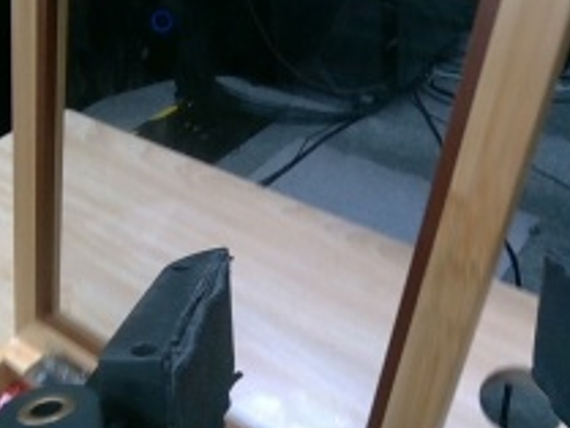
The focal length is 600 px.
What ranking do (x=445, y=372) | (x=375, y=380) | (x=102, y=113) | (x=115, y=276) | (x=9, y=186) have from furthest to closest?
(x=9, y=186), (x=115, y=276), (x=102, y=113), (x=375, y=380), (x=445, y=372)

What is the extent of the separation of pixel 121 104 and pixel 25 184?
6.9 cm

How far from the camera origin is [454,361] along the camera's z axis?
18.0 cm

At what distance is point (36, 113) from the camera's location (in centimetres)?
27.6

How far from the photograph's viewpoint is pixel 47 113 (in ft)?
0.907

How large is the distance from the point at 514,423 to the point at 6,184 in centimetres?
47.2

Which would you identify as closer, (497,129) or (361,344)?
(497,129)

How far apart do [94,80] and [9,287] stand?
10.05 inches

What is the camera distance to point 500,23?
15.4 centimetres

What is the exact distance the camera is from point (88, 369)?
0.952 feet

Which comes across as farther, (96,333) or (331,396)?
(96,333)

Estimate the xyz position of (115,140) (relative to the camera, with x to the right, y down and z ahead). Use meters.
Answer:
(-0.073, -0.032, 0.268)

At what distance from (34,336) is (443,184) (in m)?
0.238

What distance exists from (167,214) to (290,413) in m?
0.099

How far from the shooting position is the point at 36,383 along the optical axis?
0.302 metres

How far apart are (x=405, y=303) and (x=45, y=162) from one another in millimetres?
186

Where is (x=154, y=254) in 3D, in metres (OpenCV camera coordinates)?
(-0.058, 0.019, 0.271)

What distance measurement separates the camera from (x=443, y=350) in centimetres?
18.1

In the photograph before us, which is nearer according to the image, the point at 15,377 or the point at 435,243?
the point at 435,243

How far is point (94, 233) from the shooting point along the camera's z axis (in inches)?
11.34

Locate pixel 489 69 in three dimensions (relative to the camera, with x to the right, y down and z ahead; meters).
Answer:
(0.055, -0.039, 0.158)

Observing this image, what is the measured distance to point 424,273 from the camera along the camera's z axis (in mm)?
179

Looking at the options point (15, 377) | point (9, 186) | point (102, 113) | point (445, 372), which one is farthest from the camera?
point (9, 186)
